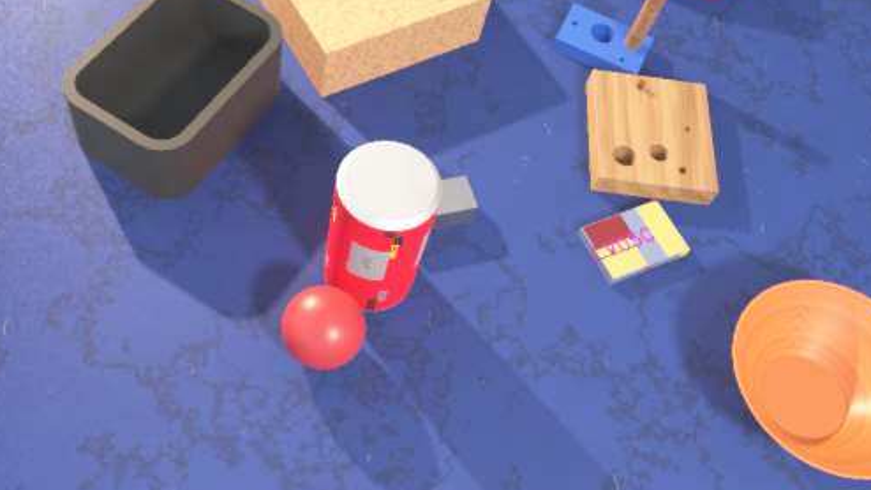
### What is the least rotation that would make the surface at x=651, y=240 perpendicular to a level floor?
90°

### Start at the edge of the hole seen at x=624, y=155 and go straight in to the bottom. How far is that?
16 mm

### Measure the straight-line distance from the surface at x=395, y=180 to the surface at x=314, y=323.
106 mm

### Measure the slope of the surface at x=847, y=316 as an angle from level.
49°

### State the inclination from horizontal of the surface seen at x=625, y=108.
0°

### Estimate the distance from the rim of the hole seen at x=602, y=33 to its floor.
11 mm

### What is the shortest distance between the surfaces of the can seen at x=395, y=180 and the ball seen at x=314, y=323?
7 mm

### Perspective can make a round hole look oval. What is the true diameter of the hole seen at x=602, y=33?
22 mm

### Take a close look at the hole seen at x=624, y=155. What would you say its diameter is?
20 mm

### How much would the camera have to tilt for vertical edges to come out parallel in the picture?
58°

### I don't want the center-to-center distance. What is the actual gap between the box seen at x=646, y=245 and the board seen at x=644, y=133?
7 mm

